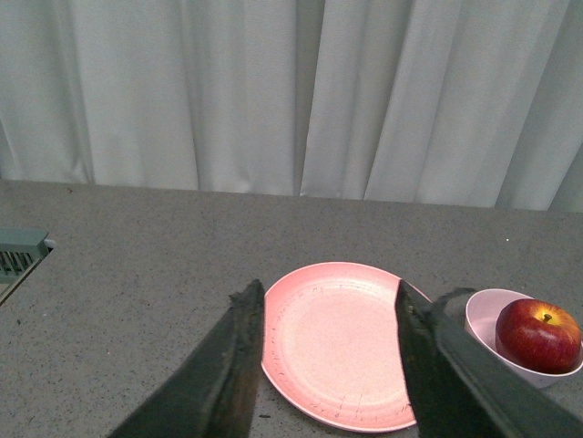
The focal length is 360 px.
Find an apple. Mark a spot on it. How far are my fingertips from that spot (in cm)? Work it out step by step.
Where the fingertips would meet: at (327, 290), depth ≈ 10.2 cm
Apple: at (537, 333), depth ≈ 37.5 cm
Forward = object depth − fingertip depth = 37.5 − 10.2 = 27.3 cm
Right of the fingertips ≈ 24.7 cm
Down from the fingertips ≈ 9.5 cm
Distance = √(forward² + right² + down²) = √(27.3² + 24.7² + 9.5²) = 38.0 cm
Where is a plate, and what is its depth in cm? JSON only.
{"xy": [331, 359], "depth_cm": 40.4}
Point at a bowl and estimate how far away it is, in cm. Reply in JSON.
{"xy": [485, 306], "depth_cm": 46.3}
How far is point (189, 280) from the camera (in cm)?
50.8
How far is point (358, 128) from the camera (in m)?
0.654
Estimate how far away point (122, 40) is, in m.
0.575
